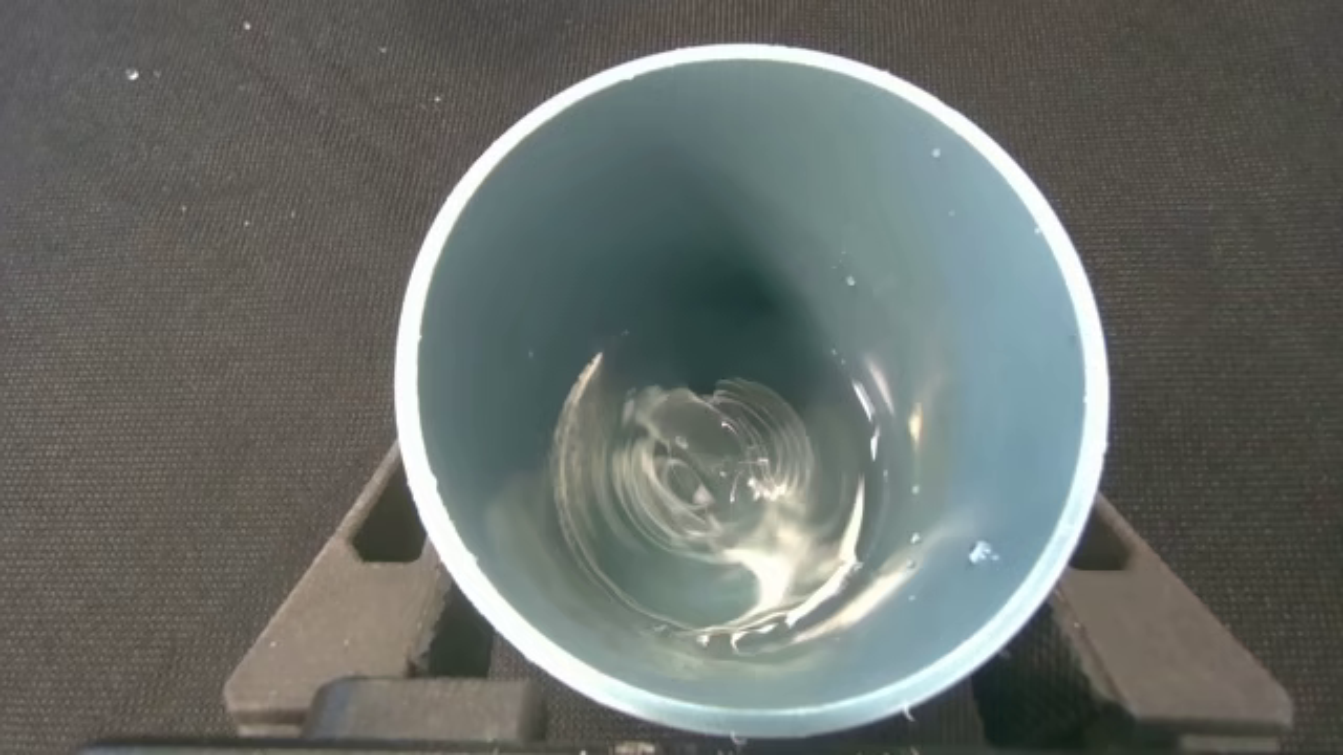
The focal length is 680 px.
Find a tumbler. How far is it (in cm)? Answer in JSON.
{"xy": [506, 252], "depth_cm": 9.0}
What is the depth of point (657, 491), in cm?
14.4
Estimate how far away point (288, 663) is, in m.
0.074
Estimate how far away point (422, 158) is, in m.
0.195
